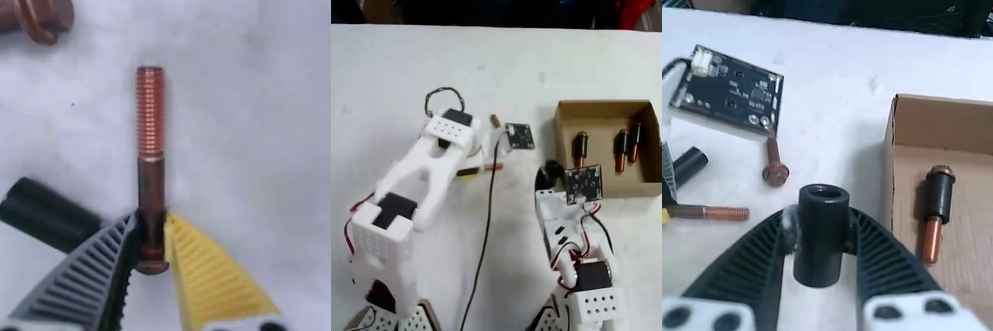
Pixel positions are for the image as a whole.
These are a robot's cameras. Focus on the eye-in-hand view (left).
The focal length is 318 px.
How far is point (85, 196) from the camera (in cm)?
12.8
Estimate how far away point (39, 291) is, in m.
0.083
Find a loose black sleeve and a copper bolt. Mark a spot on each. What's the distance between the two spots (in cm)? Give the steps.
Loose black sleeve: at (47, 216), depth ≈ 11.5 cm
Copper bolt: at (150, 141), depth ≈ 11.0 cm
Offset in the image plane ≈ 4.6 cm
Depth offset = 11.5 - 11.0 = 0.5 cm
Distance = sqrt(offset in the image plane^2 + depth offset^2) = sqrt(4.6^2 + 0.5^2) = 4.6 cm
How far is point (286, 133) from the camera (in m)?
0.113
